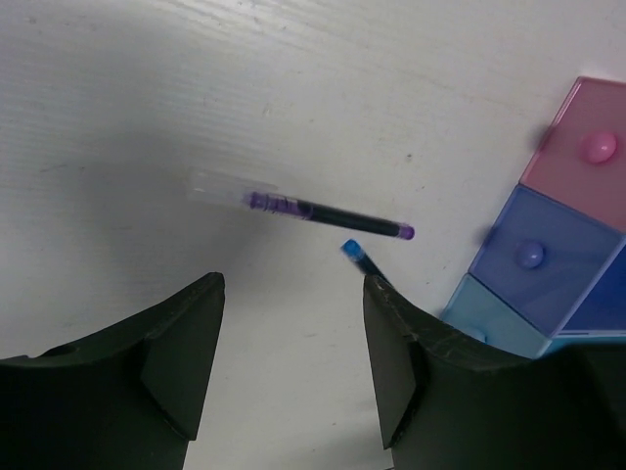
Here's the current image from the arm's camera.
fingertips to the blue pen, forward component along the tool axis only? 6.2 centimetres
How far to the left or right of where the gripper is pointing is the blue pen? 3.4 centimetres to the right
